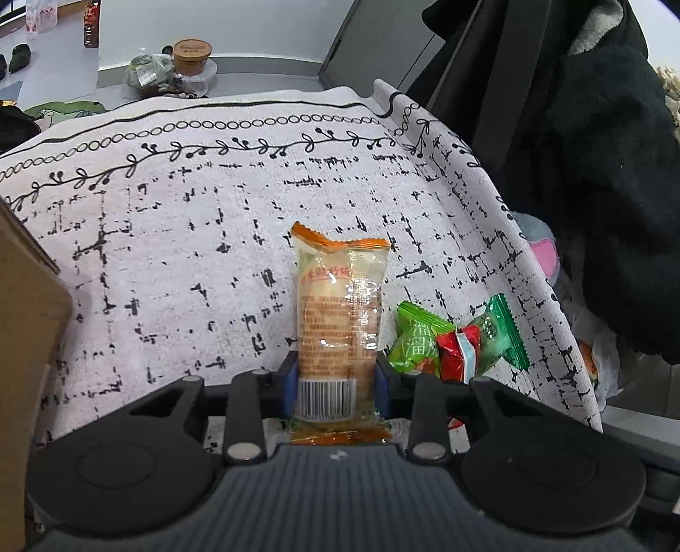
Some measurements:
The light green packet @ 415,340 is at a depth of eighteen centimetres.
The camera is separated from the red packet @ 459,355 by seventeen centimetres.
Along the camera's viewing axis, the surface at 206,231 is eighteen centimetres out.
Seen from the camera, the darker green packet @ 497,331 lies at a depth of eighteen centimetres.
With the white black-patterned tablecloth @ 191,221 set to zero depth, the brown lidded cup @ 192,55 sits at fifty-three centimetres.
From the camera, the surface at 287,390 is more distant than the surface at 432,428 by four centimetres.
